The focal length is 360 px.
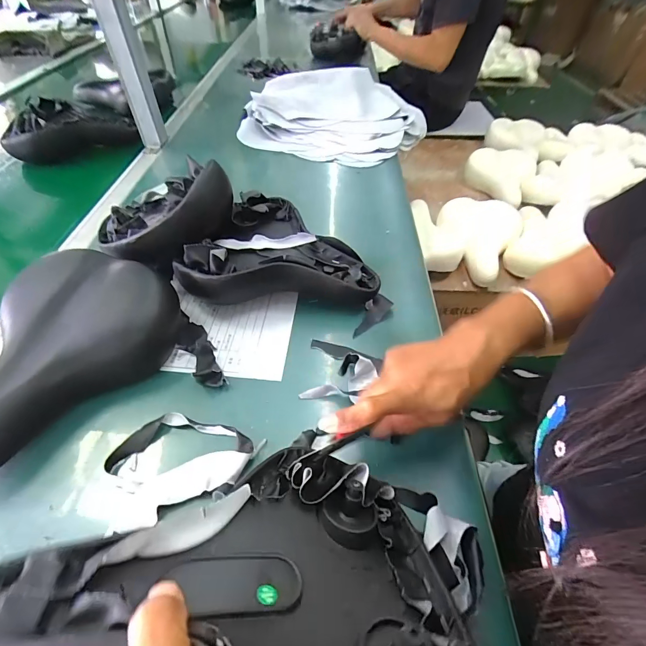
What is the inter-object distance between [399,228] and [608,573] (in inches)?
21.23

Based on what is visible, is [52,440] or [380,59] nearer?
[52,440]

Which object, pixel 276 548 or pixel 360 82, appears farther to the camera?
pixel 360 82

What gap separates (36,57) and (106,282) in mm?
1500

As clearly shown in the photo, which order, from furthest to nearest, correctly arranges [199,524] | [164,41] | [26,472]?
[164,41], [26,472], [199,524]

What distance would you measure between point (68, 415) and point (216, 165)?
31.4 cm

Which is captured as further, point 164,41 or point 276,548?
point 164,41

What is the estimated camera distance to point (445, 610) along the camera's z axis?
0.696ft

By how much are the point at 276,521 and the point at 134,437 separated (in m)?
0.18

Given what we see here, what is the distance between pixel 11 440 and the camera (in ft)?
1.02

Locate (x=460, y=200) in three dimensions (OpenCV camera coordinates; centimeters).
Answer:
(34.3, -30.6, 89.3)

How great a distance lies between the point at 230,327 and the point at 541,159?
1232 millimetres

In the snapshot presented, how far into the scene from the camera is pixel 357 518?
244 mm

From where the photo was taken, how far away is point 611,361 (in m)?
0.19

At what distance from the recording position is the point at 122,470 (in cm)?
31.5

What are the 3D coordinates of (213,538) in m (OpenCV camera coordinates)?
(-0.064, 0.126, 0.209)

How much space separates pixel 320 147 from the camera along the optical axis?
29.98 inches

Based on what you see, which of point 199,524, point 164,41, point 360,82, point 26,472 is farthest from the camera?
point 164,41

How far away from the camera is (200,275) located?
39.9 cm

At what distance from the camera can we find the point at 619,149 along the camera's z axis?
4.001ft

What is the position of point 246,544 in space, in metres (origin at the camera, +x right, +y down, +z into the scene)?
(-0.045, 0.131, 0.212)

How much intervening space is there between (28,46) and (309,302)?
1.61 metres

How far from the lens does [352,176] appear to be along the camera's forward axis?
729 millimetres
